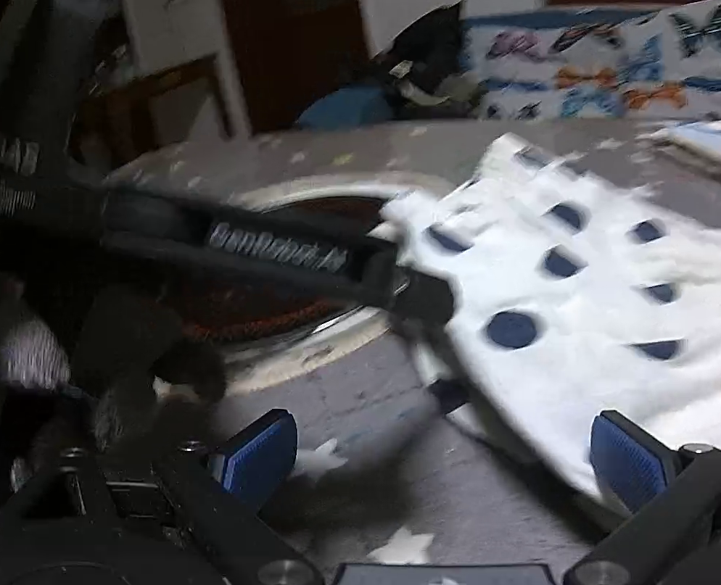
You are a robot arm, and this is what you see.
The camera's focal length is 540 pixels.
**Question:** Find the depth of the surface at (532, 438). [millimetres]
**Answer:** 151 mm.

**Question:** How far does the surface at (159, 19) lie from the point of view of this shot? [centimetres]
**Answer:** 272.5 cm.

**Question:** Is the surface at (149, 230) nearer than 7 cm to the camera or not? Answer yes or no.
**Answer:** No.

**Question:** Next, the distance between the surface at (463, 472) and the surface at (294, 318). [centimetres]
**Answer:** 15.2 cm.

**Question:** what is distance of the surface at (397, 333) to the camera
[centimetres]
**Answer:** 27.4 cm.

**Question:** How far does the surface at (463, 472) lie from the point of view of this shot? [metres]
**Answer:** 0.188 m.

